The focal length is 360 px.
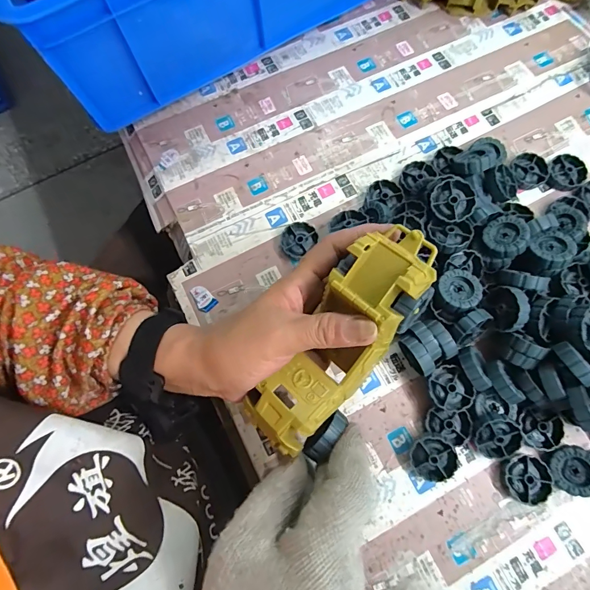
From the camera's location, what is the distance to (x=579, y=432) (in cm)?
33.1

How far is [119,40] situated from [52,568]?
0.427 metres

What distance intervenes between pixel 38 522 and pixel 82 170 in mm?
1385

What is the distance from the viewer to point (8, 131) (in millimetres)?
1398

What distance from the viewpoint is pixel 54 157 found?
133.1 centimetres

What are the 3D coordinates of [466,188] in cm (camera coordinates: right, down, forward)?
(15.7, -9.8, 32.7)

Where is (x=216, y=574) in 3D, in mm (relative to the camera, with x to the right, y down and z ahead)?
(-43, 154, 206)

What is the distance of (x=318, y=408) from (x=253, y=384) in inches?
1.81

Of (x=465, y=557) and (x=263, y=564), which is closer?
(x=263, y=564)

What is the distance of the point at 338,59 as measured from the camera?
17.64 inches

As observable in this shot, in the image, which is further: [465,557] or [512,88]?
[512,88]

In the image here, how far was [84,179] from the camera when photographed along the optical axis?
1.322m

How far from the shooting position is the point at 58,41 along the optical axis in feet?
1.052

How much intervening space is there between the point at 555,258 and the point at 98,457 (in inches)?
15.86

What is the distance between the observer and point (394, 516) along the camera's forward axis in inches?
12.55

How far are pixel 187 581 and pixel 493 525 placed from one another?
25.0cm

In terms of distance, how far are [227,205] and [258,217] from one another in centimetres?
3.8

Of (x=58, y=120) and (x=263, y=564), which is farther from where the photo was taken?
(x=58, y=120)

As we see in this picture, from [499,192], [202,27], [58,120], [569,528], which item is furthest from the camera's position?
[58,120]

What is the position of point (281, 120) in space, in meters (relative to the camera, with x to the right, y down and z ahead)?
(-0.016, -0.207, 0.425)

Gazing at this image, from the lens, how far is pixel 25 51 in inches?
60.93

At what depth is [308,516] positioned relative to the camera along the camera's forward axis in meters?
0.213

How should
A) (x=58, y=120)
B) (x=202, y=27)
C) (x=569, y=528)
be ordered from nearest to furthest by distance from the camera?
(x=569, y=528) < (x=202, y=27) < (x=58, y=120)
